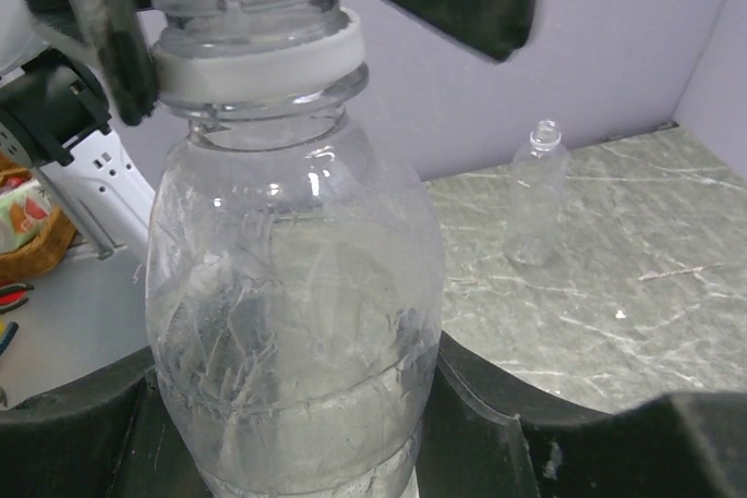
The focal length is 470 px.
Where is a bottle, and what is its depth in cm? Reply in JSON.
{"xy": [543, 158], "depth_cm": 53.1}
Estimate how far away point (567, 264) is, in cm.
63.8
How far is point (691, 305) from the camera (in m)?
0.565
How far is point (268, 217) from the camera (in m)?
0.072
